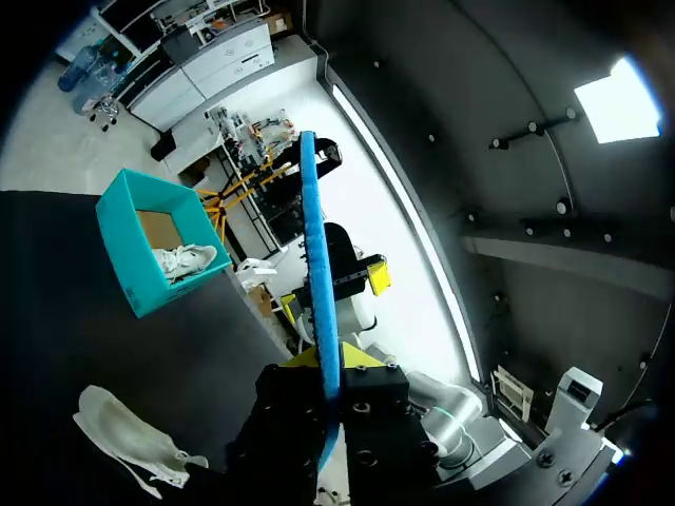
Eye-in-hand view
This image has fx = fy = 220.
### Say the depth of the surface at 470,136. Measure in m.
About 1.990 m from the camera.

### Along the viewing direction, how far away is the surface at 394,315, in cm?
Looks like 350.1 cm.

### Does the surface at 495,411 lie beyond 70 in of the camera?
yes

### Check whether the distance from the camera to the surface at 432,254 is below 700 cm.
yes

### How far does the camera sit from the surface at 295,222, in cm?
Approximately 276.3 cm.

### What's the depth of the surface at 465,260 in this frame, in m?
Roughly 3.089 m.

